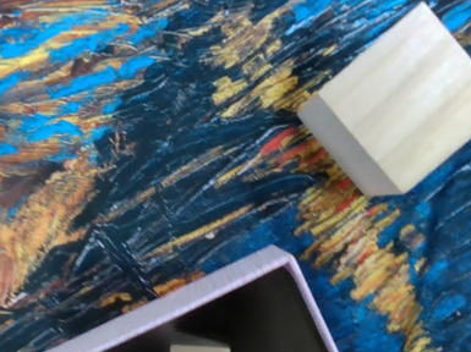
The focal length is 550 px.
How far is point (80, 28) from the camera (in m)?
0.295
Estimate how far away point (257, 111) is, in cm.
29.6
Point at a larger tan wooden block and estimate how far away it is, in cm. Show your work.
Position in the image: (407, 103)
Opposite edges: (337, 162), (467, 53)
Size in the image = √((467 - 337)² + (162 - 53)²) = 170 px
Real size ≈ 7.7 cm
Depth = focal length × real size / size in the image = 550 × 7.7 / 170 = 24.9 cm
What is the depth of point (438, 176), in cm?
29.7
